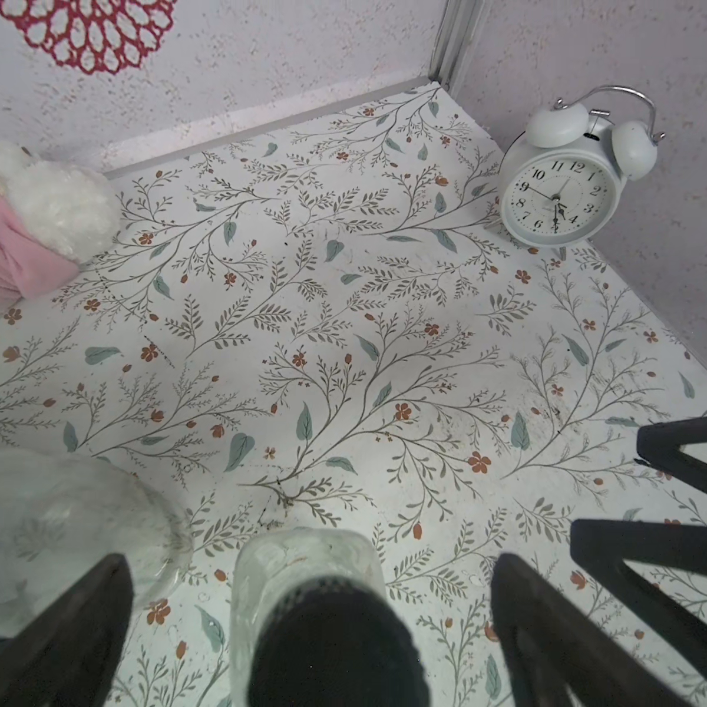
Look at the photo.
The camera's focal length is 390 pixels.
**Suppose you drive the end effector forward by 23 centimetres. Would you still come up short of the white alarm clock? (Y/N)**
Y

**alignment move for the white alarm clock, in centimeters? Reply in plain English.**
Jog 23.7 centimetres right and 6.5 centimetres up.

